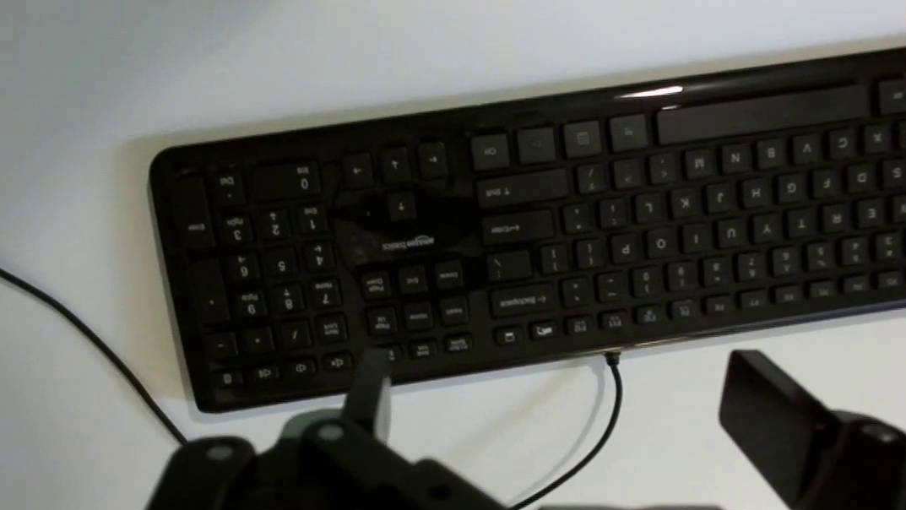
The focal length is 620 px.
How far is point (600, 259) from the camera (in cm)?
32.5
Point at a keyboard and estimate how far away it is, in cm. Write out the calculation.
Position in the image: (542, 229)
Opposite edges: (558, 95), (596, 351)
Apparent span = sqrt((596 - 558)^2 + (351 - 95)^2) = 259 px
True span ≈ 13.6 cm
Distance from the camera = focal length * true span / apparent span = 620 * 13.6 / 259 = 32.6 cm
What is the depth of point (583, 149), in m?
0.315
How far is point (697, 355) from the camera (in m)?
0.361
